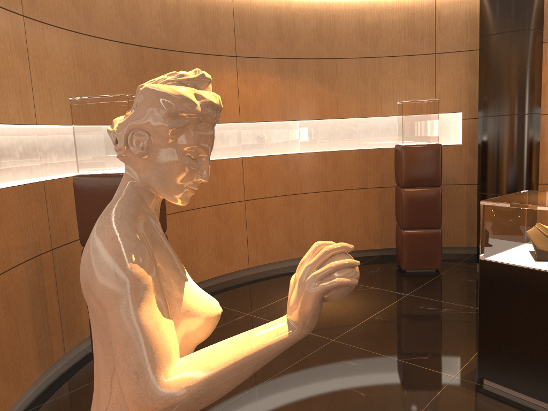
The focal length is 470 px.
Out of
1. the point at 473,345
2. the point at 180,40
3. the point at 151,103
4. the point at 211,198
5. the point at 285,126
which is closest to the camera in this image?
the point at 151,103

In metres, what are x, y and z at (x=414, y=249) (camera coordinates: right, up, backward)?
(1.64, -0.51, -5.53)

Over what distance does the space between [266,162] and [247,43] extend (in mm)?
1400

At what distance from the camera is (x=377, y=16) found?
5942mm

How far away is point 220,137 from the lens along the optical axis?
5.38 metres

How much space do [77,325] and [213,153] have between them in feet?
7.71

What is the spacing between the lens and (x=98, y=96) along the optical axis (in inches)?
120

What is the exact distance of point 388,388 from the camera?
3.14 m

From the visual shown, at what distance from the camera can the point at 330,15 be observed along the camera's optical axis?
586cm

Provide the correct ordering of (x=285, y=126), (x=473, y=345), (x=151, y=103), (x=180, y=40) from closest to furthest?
(x=151, y=103)
(x=473, y=345)
(x=180, y=40)
(x=285, y=126)

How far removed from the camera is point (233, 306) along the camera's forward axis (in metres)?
4.79

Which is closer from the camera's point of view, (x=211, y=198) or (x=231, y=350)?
(x=231, y=350)

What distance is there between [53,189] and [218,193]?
211cm

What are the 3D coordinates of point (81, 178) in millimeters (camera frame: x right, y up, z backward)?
(-1262, 177, -3106)

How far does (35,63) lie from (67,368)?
2286 mm

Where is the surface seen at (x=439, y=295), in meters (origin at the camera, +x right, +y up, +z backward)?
(1.68, -0.91, -4.82)

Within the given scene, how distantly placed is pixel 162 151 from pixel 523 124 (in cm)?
493

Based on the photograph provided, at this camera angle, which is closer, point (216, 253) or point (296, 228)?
point (216, 253)

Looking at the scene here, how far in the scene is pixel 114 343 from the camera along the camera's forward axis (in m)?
0.77

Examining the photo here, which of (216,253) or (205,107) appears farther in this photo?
(216,253)

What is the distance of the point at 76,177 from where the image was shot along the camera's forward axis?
311 centimetres

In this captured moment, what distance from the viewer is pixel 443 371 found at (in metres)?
3.31

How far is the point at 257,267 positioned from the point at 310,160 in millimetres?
1508
